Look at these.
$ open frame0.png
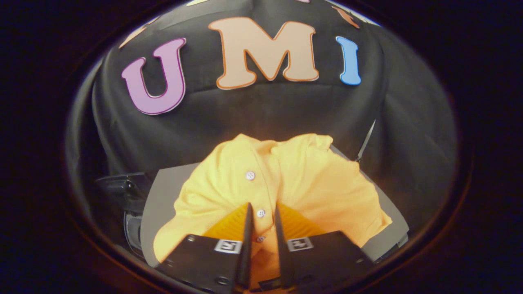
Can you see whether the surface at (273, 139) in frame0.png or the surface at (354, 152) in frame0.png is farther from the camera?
Looking at the surface at (273, 139) in frame0.png and the surface at (354, 152) in frame0.png, the one further back is the surface at (354, 152) in frame0.png.
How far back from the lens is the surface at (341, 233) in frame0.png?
Looking through the camera, the surface at (341, 233) in frame0.png is about 6.1 centimeters away.
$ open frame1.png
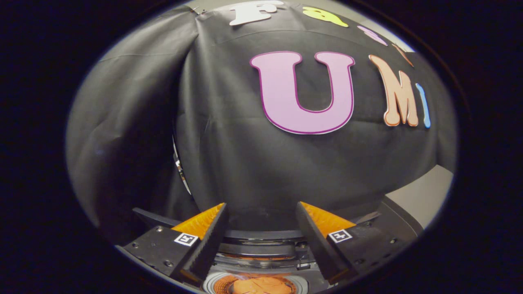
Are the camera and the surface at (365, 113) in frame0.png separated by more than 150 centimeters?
nope
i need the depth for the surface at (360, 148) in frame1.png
From where the picture was taken, the surface at (360, 148) in frame1.png is about 31.4 centimeters away.
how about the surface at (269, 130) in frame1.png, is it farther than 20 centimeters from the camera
yep
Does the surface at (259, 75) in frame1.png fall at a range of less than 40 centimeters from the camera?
yep
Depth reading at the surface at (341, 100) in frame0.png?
Judging by eye, the surface at (341, 100) in frame0.png is 51.3 centimeters from the camera.
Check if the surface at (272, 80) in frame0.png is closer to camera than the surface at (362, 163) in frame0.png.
yep
